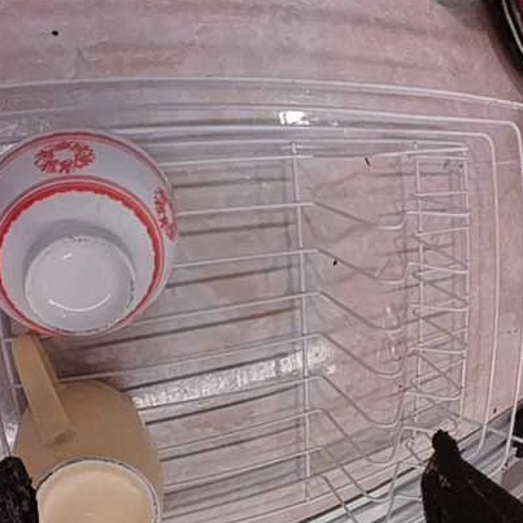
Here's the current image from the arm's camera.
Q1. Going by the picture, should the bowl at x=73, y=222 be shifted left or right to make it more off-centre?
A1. left

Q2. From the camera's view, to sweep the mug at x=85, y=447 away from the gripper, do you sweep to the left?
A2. yes

